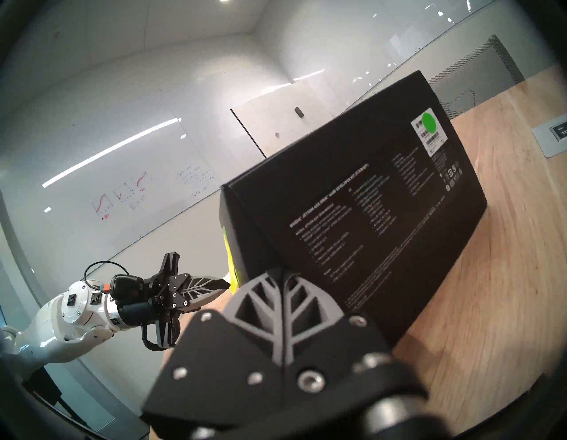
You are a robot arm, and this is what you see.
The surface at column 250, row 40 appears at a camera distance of 109.9 inches.
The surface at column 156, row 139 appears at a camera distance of 75.5 inches.
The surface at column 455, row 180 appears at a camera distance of 6.9 inches.
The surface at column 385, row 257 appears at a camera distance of 5.7 inches.
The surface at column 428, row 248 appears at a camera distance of 6.2 inches.
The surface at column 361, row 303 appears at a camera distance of 5.3 inches.
